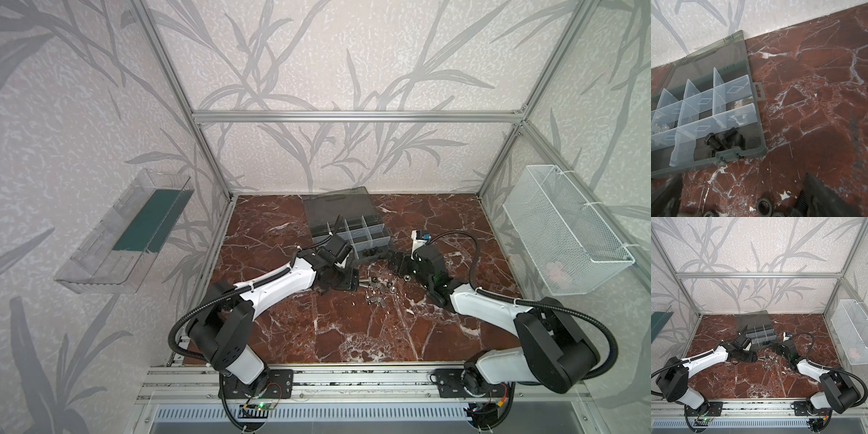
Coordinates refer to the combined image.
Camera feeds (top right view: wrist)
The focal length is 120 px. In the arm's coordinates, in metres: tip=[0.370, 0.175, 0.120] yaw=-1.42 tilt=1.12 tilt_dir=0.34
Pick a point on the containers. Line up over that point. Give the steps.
Containers: pixel (702, 101)
Going straight down, the gripper lands at: (767, 189)
Error right in the image ≈ -0.118 m
Error up in the image ≈ 0.157 m
Image right, in the arm's axes = (cos(yaw), sin(yaw)) = (cos(-1.42), sin(-1.42)) = (0.150, -0.989)
Image up, in the arm's axes = (-sin(yaw), cos(yaw)) = (0.989, 0.150)
Move = error right × image right + error up × image up = -0.118 × (0.150, -0.989) + 0.157 × (0.989, 0.150) = (0.138, 0.140) m
Goal = tip + move = (0.370, 0.175) + (0.138, 0.140) = (0.508, 0.315) m
Distance to move = √(0.138² + 0.140²) = 0.197 m
Lined up to begin with (within 0.02 m)? 0.197 ≥ 0.02, so no
